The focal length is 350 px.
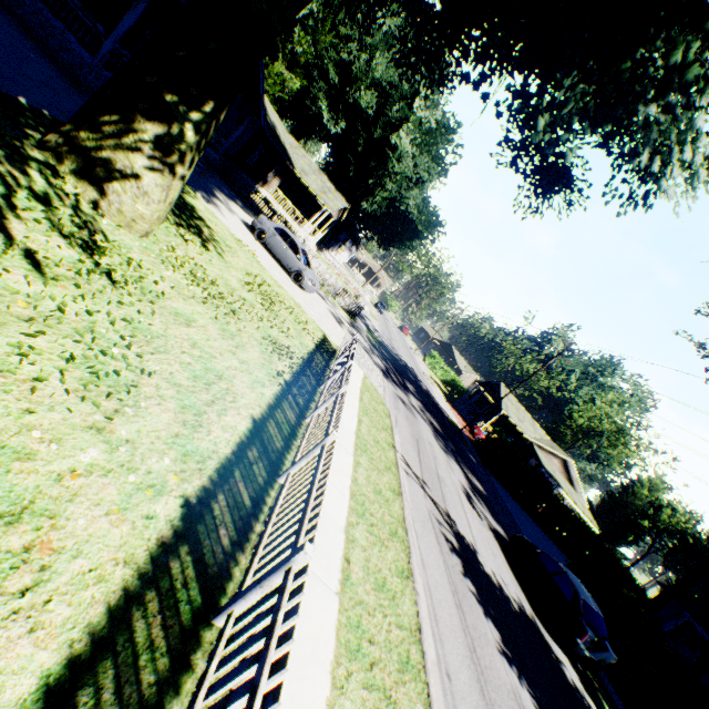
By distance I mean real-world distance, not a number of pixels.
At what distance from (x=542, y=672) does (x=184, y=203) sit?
1821 centimetres

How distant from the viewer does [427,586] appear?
753cm

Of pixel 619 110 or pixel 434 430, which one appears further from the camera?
pixel 434 430

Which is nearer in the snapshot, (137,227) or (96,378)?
(96,378)

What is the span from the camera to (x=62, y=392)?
3979mm

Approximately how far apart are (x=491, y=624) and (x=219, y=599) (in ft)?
26.3

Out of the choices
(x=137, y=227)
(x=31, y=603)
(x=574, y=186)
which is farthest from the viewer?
(x=574, y=186)

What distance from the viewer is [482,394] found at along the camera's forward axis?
5928 centimetres

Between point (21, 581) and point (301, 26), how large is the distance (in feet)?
148

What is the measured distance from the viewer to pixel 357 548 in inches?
245

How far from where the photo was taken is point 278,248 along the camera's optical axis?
1891cm

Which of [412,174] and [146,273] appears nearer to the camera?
[146,273]

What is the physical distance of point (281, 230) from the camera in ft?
62.3

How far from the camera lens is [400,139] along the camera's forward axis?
35500 millimetres

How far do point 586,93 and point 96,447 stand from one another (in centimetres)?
1621

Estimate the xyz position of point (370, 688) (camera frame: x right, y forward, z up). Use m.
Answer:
(0.20, 4.36, -4.11)

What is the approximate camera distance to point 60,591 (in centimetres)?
279

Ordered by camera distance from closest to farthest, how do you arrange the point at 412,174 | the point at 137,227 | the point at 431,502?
the point at 137,227 < the point at 431,502 < the point at 412,174

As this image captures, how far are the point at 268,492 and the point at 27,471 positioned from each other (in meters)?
3.09

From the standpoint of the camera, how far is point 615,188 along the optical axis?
1825 cm

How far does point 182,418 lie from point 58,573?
2496 millimetres

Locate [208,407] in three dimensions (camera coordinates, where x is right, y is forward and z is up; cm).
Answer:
(-242, 588, -87)

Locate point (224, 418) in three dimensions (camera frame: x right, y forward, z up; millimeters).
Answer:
(-2205, 6004, -1079)
